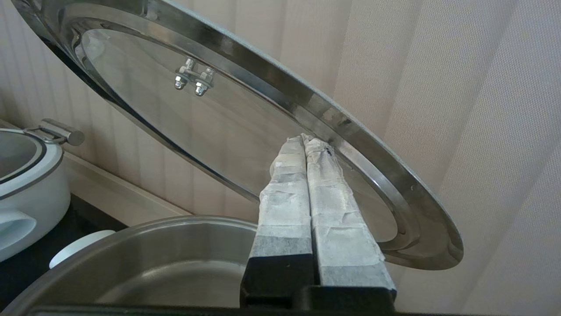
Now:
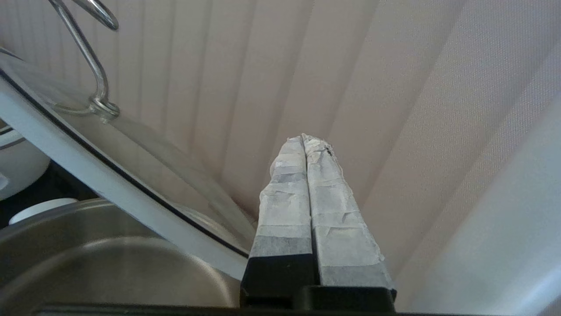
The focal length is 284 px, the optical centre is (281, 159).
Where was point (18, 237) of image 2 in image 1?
[75, 271]
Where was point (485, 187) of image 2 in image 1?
out of view
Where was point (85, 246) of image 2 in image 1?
[142, 276]
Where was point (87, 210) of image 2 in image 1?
[143, 234]
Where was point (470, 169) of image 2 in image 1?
out of view
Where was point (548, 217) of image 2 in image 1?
out of view
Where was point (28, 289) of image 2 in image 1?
out of view
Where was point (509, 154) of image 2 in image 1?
out of view
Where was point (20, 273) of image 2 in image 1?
out of view
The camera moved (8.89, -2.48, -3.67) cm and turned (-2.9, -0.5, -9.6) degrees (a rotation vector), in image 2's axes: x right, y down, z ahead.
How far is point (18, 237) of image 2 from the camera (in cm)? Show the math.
In image 1: (75, 271)
Lens distortion: small
Without the rotation = (75, 271) rotated by (2.9, 0.5, 9.6) degrees = (68, 219)
Shift in x = 68 - 18 = 50 px
Pixels from centre = 68 - 281 = -213 px
Depth = (focal length × move right - pixels from centre × move ahead) / shift = (284 × 8.89 - (-213) × (-3.67)) / 50 = (2524.76 - 781.71) / 50 = 1743.05 / 50 = 34.9 cm
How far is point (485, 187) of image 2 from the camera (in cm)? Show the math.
In image 1: out of view, so can't triangulate
Depth ≈ 26.3 cm
